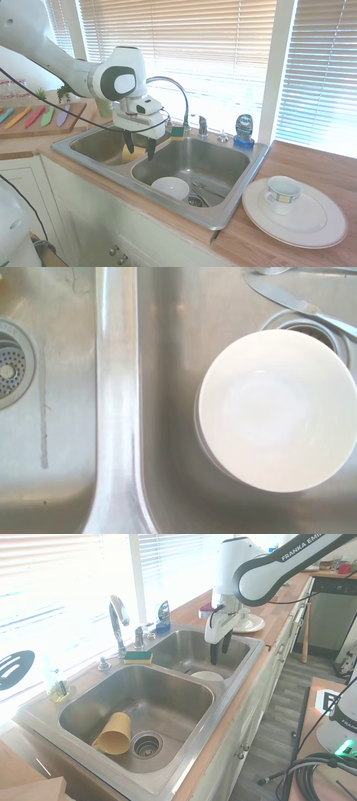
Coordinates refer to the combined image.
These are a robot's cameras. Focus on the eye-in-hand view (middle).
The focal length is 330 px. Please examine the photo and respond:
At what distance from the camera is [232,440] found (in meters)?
0.327

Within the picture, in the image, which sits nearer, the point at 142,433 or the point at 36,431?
the point at 142,433

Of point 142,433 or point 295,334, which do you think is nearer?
point 142,433

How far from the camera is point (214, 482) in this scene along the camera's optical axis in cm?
41.4

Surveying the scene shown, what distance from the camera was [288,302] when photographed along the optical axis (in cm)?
42.7

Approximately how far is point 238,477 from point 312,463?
7.3cm

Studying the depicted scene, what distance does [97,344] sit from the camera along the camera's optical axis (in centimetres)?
22.5

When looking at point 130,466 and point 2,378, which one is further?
point 2,378

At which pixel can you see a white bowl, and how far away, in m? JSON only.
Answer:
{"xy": [276, 409], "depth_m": 0.339}

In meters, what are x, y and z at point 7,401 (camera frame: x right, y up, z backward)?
(-0.217, 0.002, -0.418)

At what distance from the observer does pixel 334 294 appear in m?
0.428

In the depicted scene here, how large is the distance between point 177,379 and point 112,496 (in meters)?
0.226

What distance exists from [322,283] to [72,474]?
39.5cm

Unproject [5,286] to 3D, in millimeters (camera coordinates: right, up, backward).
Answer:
(-225, 147, -426)

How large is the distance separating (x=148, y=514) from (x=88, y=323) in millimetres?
286

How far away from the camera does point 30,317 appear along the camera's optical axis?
42.4cm

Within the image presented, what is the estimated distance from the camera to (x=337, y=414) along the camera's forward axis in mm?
325

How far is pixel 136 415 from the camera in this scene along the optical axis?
22.1cm
